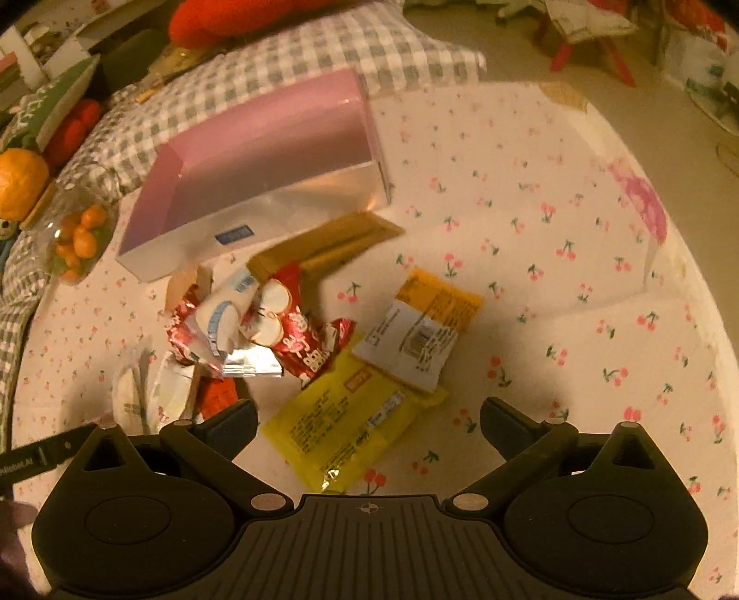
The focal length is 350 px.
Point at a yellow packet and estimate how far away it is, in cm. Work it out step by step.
Pixel: (352, 413)
Endpoints: (319, 377), (385, 449)
Span in the image = √((385 − 319)² + (449 − 377)²) = 98 px
Actual span ≈ 5.3 cm
Depth = focal length × actual span ÷ span in the image = 350 × 5.3 ÷ 98 = 18.9 cm
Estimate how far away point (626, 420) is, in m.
0.153
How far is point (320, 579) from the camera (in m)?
0.038
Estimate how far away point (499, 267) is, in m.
0.215
